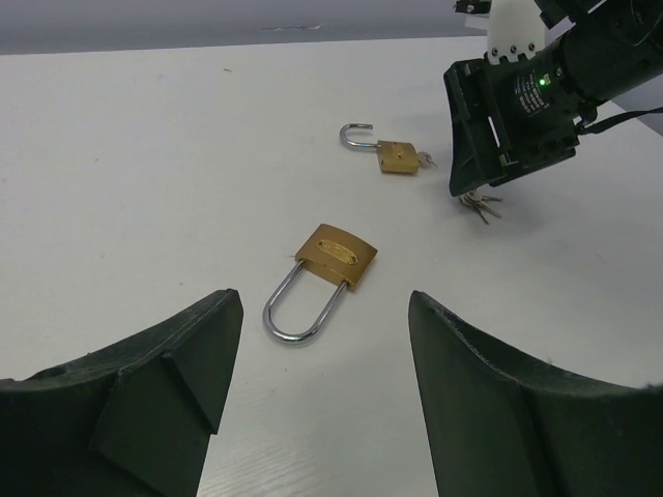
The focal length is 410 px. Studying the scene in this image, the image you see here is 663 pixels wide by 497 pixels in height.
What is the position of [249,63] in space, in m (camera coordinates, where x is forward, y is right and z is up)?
(0.555, -0.120, 0.260)

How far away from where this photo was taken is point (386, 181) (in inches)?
17.03

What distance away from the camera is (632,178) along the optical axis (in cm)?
50.4

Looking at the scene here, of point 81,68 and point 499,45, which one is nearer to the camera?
point 499,45

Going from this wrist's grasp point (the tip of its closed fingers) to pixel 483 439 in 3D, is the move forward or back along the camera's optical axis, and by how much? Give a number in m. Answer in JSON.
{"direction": "back", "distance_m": 0.078}

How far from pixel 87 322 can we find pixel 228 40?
0.492m

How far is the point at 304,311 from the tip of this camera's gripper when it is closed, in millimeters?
171

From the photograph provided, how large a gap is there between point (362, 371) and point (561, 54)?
25.8cm

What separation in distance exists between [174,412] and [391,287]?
0.266 meters

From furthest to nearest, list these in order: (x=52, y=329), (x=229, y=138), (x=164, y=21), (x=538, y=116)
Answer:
(x=164, y=21) → (x=229, y=138) → (x=538, y=116) → (x=52, y=329)

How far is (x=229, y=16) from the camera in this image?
0.602 m

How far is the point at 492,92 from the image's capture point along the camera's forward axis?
1.038ft

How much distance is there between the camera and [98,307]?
295mm

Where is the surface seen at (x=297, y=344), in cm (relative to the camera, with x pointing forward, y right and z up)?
(29.7, -2.8, -6.7)

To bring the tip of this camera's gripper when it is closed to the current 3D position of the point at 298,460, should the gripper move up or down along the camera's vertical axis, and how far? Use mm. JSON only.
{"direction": "down", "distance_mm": 112}

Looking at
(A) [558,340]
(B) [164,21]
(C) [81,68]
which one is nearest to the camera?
(A) [558,340]

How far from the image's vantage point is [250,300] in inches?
12.44

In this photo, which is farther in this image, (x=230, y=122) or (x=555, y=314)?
(x=230, y=122)

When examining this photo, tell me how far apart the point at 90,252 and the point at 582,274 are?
43.8 centimetres

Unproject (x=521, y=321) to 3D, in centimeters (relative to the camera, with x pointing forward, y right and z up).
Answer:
(33.8, 15.6, -5.8)

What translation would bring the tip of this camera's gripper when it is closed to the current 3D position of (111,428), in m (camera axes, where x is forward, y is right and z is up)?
(-0.084, -0.032, -0.013)

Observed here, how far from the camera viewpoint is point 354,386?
0.929ft

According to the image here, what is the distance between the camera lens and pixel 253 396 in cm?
26.9

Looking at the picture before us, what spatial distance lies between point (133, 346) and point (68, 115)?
452mm

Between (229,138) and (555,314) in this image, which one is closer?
(555,314)

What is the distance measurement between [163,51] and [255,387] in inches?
19.28

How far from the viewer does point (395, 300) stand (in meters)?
0.335
